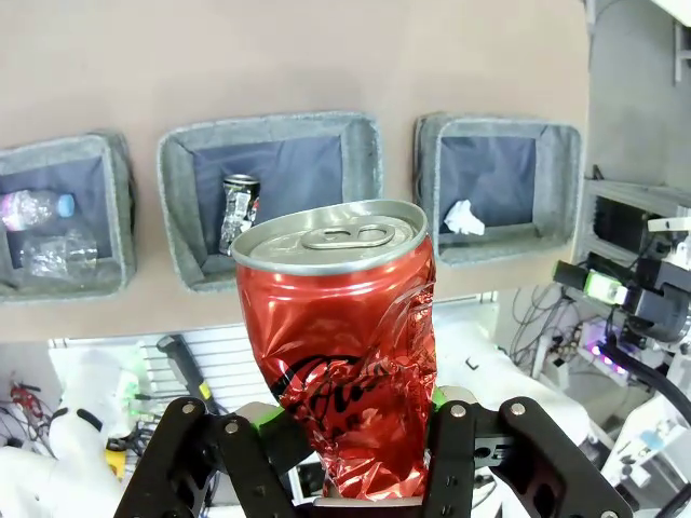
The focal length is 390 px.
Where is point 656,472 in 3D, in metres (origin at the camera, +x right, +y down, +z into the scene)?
(1.763, 1.193, 1.500)

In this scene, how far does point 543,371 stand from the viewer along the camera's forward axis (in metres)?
2.111

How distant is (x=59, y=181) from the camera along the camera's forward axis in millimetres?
462

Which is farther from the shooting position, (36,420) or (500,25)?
(36,420)

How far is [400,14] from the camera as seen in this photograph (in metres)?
0.505

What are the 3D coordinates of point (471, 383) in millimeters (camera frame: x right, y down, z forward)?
(236, 232, 714)

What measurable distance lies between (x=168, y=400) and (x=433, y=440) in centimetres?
82.8

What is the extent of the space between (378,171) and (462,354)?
45.2 cm

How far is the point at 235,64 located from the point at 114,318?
1.445 feet

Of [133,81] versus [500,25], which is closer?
[133,81]

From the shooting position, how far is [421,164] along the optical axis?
55.9 centimetres

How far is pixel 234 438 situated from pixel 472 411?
0.070 m

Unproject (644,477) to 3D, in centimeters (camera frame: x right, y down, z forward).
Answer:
(155.5, 112.7, 141.3)

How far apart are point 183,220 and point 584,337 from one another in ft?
8.121

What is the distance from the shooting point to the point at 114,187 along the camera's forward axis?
43.1cm

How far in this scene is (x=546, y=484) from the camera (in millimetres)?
86

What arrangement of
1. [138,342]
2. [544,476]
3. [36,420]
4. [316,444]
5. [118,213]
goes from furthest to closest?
1. [36,420]
2. [138,342]
3. [118,213]
4. [316,444]
5. [544,476]

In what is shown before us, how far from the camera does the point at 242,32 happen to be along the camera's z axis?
18.36 inches

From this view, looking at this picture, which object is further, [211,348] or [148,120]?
[211,348]

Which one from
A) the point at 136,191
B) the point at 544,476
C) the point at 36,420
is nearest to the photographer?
the point at 544,476

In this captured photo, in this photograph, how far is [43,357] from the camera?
1.406 meters

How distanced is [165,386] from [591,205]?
1908 millimetres

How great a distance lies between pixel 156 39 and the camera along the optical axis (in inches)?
17.20
